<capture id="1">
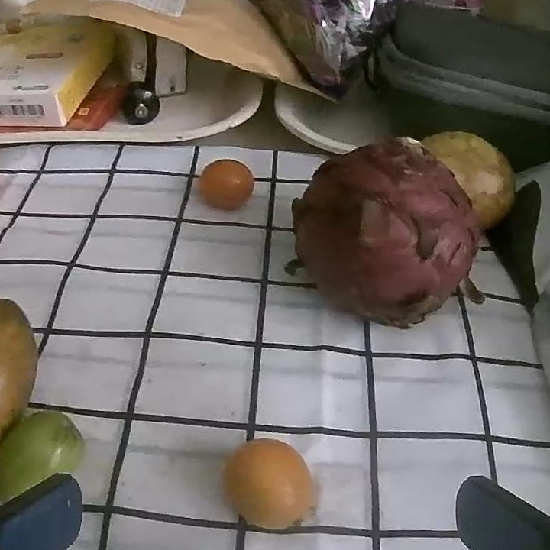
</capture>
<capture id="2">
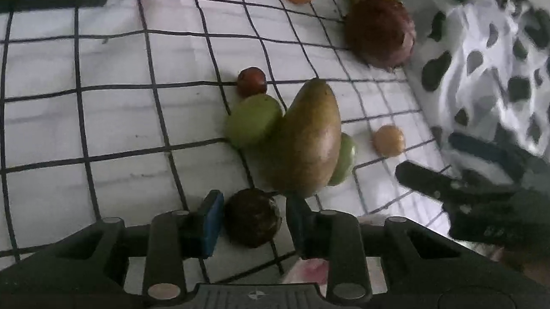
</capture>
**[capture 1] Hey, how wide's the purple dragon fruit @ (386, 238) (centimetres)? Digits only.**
7.7

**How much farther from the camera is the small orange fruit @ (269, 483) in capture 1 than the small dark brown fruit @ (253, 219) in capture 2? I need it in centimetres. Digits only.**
3.0

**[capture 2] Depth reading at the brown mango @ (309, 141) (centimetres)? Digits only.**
15.7

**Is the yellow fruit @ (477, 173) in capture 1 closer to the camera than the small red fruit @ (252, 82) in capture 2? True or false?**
false

